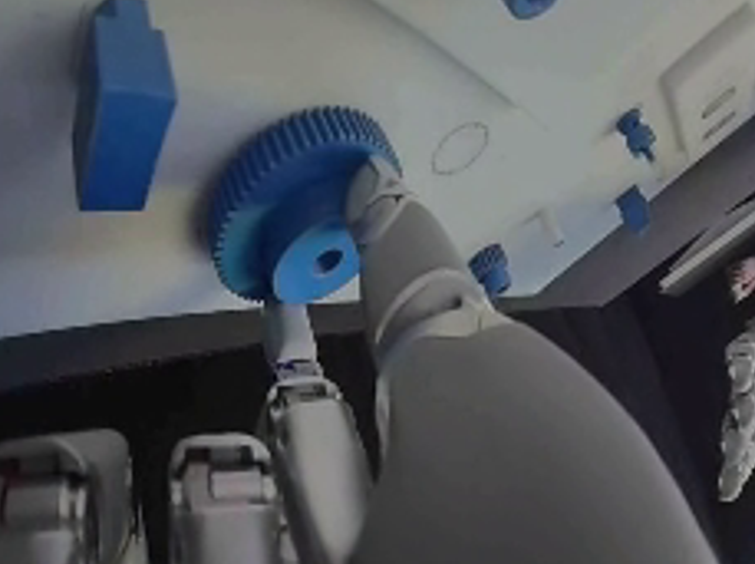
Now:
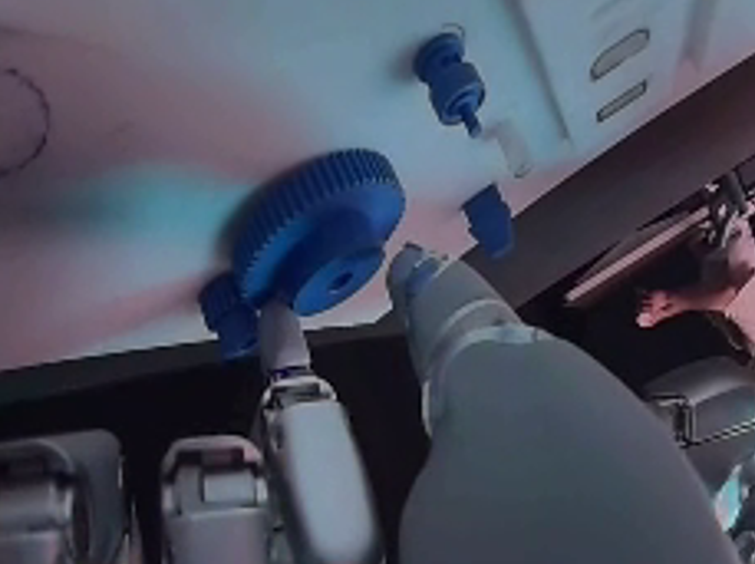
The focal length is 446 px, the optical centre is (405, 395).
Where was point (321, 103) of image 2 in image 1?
[572, 147]
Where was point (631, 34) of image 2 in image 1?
[725, 92]
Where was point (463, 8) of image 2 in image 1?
[643, 96]
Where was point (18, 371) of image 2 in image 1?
[355, 306]
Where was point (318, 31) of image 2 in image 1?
[584, 114]
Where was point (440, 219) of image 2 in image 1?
[601, 211]
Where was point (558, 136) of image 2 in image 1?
[679, 151]
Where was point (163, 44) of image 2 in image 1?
[530, 121]
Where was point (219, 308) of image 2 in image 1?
[488, 267]
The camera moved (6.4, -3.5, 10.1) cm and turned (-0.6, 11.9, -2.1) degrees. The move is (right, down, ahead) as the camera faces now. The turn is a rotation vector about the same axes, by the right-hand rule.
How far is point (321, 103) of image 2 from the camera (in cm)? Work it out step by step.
Match in image 1: (572, 147)
Lens distortion: too large to triangulate
Estimated depth ≈ 10.5 cm
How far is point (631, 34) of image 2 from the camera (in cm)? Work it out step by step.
Match in image 1: (725, 92)
Lens distortion: too large to triangulate
Estimated depth ≈ 11.7 cm
